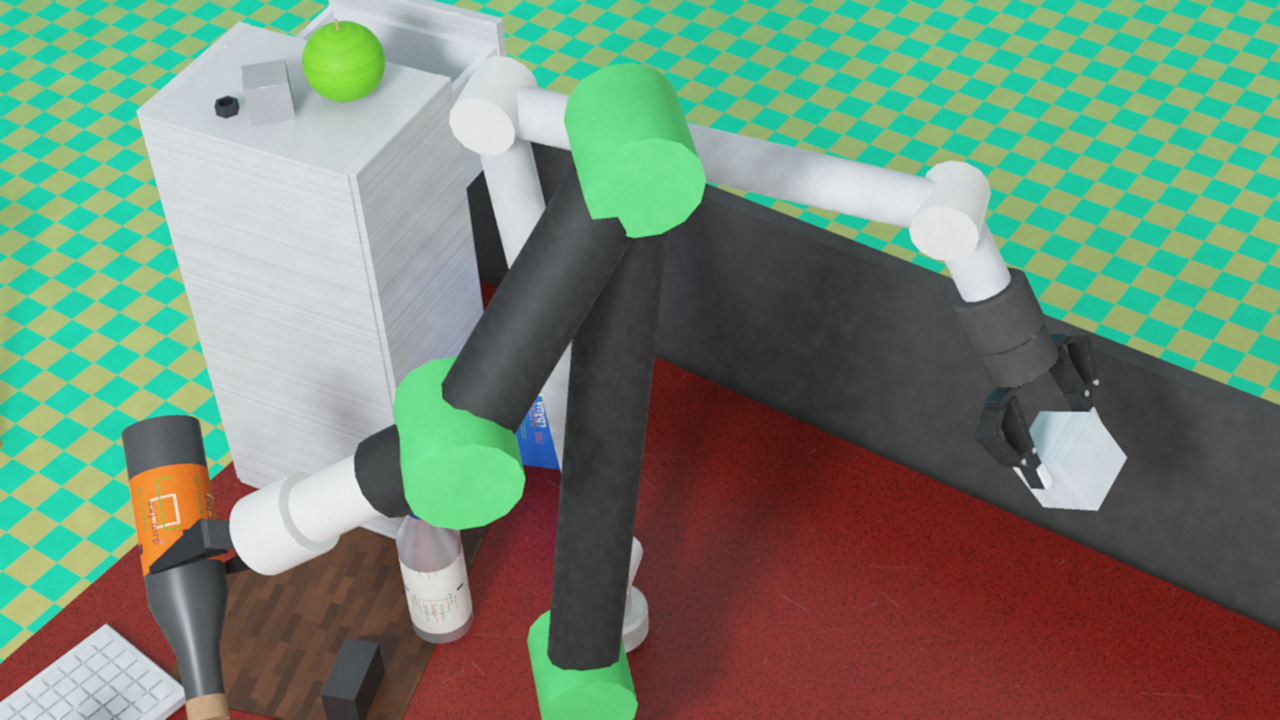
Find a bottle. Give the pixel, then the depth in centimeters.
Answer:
[162,521], 145.7 centimeters

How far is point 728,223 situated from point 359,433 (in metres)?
0.431

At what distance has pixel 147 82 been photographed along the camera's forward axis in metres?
4.012

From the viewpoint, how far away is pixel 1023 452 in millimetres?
1529

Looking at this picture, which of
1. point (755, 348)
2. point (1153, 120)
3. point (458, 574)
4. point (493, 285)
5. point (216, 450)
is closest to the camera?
point (458, 574)

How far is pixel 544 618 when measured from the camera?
164.8 centimetres

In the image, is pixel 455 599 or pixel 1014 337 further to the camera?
pixel 455 599

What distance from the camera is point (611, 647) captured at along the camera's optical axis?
159.0cm

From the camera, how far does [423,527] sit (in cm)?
180.0

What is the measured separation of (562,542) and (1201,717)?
2.170ft

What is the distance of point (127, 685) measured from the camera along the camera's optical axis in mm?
1852

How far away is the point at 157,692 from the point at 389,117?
0.591 m

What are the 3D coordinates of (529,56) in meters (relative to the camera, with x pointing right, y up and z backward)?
(-0.227, 0.624, -4.011)

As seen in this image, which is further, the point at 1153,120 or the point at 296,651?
the point at 1153,120

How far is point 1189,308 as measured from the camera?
10.989 ft

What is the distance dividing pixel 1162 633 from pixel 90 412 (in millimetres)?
2032

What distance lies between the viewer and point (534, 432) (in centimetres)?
202.6

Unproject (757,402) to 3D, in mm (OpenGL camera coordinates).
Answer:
(127, -46, -2117)
